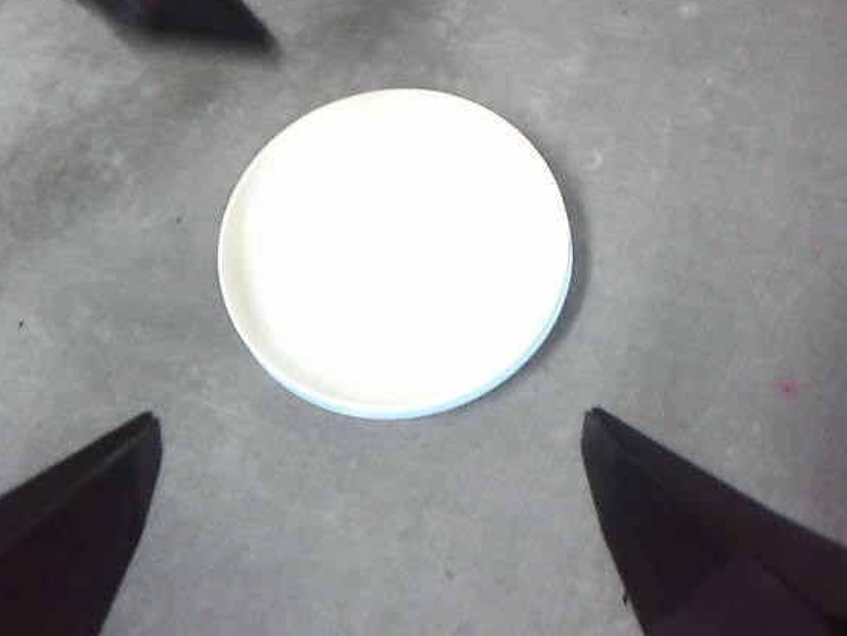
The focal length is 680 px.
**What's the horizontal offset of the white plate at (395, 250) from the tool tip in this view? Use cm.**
Right 1.4 cm.

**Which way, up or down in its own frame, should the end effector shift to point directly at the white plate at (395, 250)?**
Down.

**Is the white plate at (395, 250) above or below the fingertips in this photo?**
Above.

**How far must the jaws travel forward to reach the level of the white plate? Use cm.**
29.5 cm.

